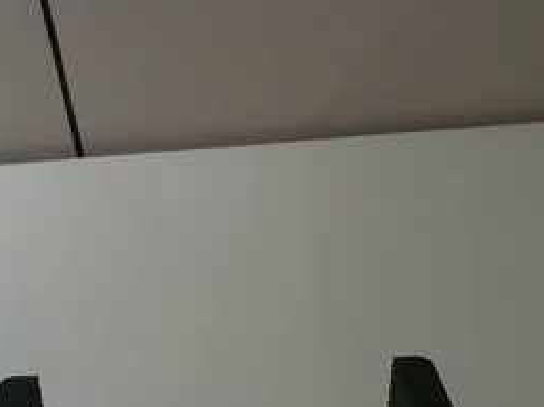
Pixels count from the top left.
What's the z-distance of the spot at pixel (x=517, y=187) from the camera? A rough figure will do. Roughly 46 cm.
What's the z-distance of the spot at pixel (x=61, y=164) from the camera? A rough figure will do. Roughly 49 cm.
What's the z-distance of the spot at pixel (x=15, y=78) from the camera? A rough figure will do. Roughly 47 cm.
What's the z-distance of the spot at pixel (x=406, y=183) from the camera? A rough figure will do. Roughly 47 cm.
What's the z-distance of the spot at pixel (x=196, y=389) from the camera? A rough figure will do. Roughly 37 cm.
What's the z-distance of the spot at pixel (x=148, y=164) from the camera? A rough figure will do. Roughly 49 cm.
